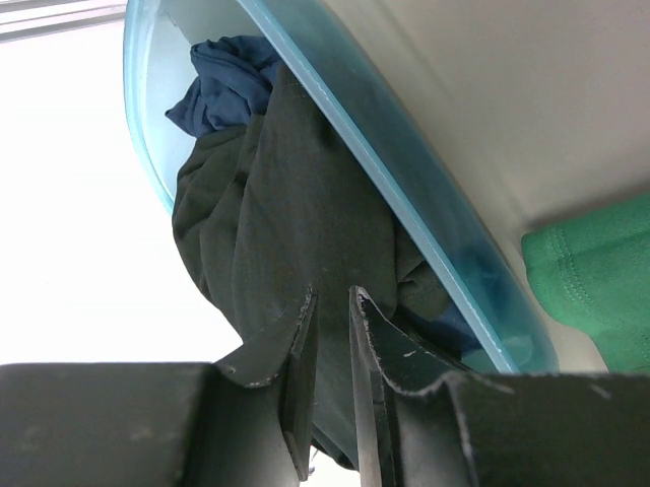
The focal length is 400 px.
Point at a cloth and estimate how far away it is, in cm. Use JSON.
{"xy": [231, 88], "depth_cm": 25.5}
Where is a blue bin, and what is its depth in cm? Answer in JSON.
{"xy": [339, 58], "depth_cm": 21.0}
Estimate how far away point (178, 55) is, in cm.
26.4
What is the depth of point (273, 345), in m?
0.09
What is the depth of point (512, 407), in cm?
3.2
